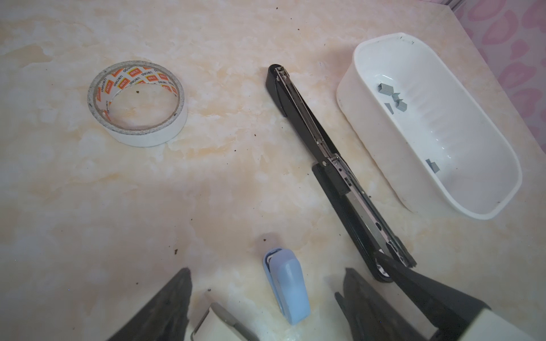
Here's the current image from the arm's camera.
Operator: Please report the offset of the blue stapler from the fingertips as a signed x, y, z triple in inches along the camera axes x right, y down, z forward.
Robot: (0.6, 1.1, 2.9)
